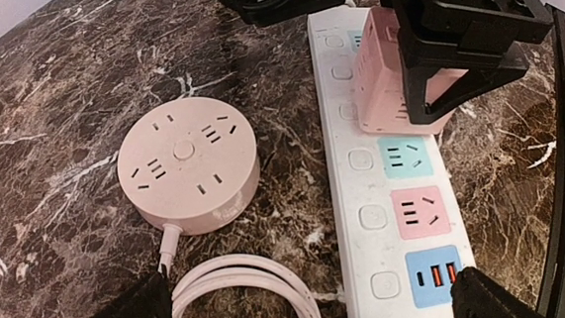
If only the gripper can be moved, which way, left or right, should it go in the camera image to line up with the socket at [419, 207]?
right
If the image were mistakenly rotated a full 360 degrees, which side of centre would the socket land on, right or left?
right
